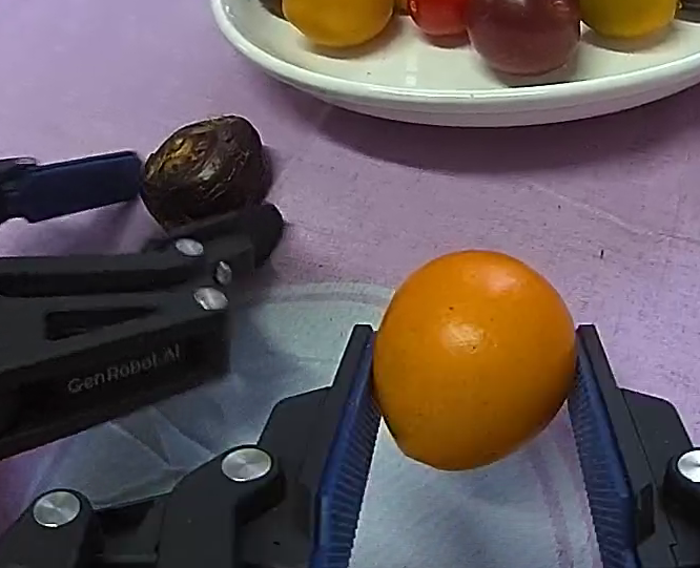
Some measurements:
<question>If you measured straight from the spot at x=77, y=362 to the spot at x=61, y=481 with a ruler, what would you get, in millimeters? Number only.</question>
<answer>82</answer>
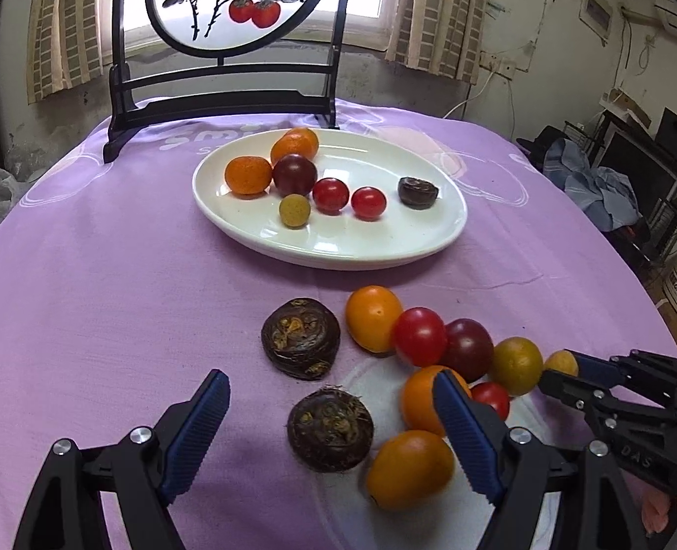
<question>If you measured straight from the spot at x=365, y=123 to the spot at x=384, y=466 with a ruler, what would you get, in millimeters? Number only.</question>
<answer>502</answer>
